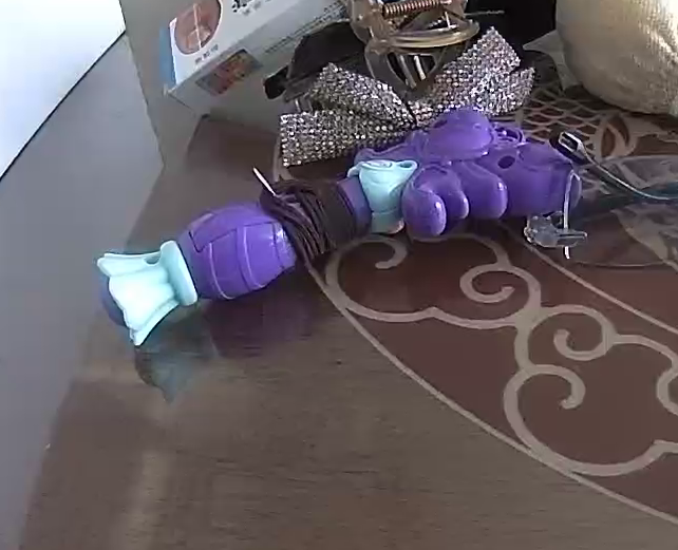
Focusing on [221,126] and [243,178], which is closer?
[243,178]

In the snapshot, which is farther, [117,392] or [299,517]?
[117,392]

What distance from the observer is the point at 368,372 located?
0.144 meters

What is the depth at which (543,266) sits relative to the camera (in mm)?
162

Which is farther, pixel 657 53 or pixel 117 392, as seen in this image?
pixel 657 53

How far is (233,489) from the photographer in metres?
0.127

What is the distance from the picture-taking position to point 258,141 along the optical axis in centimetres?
22.4

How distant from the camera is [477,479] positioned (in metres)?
0.121

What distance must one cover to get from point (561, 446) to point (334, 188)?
7.9 cm

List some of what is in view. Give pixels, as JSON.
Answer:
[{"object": "glass table", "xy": [448, 512]}]

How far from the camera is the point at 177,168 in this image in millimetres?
220

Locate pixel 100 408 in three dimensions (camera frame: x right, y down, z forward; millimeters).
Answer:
(-58, 30, 147)

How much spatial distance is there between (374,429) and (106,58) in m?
0.270

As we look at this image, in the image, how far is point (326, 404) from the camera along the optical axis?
139 mm

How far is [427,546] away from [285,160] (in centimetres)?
13.2

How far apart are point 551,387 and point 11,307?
154 mm

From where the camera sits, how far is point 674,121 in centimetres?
21.1

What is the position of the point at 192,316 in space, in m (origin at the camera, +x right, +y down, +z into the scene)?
(-0.038, 0.010, 0.165)
